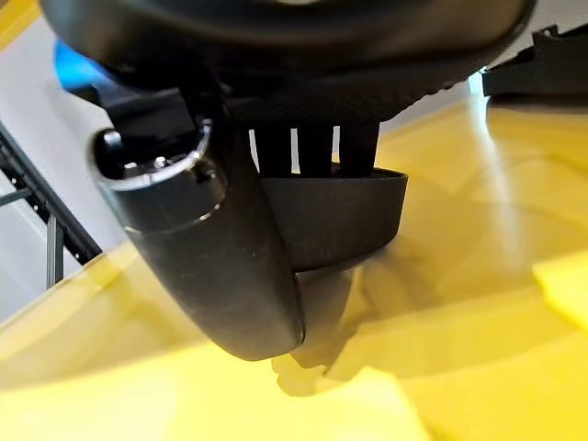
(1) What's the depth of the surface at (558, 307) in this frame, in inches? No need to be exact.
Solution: 3 in
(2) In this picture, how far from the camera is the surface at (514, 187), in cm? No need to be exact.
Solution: 13 cm
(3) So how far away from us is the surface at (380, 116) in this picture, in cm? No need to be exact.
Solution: 8 cm
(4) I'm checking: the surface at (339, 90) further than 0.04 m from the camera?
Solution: yes
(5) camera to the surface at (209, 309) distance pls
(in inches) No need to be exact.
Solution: 3 in
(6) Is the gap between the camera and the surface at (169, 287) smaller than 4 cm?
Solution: no
